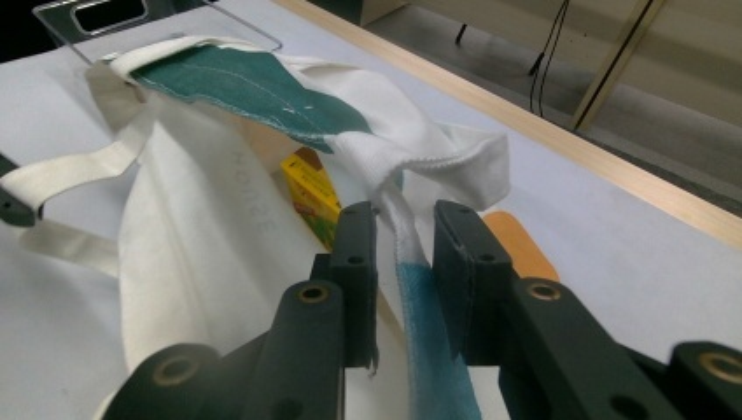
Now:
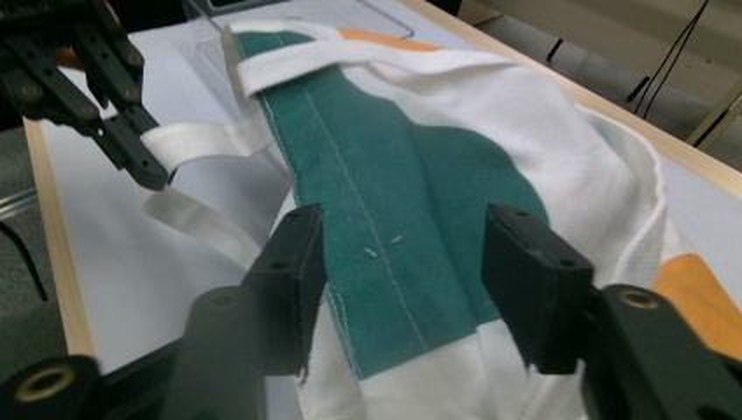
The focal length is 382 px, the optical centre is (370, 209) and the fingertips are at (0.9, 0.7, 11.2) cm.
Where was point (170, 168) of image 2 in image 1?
[35, 206]
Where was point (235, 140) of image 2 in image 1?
[103, 163]
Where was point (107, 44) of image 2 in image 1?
out of view
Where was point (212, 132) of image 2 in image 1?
[75, 162]
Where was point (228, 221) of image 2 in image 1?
[117, 245]
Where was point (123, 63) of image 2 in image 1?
out of view
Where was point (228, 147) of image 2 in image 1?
[96, 172]
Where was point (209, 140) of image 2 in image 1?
[72, 172]
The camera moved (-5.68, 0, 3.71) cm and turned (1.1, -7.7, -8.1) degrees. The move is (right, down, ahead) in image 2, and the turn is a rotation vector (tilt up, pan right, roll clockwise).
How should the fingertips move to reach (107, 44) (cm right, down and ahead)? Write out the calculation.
Same point in image 1: out of view, so can't triangulate
Depth by eye ≈ 20.5 cm
Right of the camera ≈ -14.3 cm
Down from the camera ≈ -9.0 cm
Offset = (right, down, depth) − fingertips = (-14.3, -9.0, 20.5) − (0.9, 0.7, 11.2) = (-15.2, -9.7, 9.3) cm
Between the fingers? no
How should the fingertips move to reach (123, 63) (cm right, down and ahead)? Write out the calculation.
Same point in image 1: out of view, so can't triangulate
Depth by eye ≈ 20.8 cm
Right of the camera ≈ -13.6 cm
Down from the camera ≈ -8.0 cm
Offset = (right, down, depth) − fingertips = (-13.6, -8.0, 20.8) − (0.9, 0.7, 11.2) = (-14.5, -8.7, 9.6) cm
Between the fingers? no
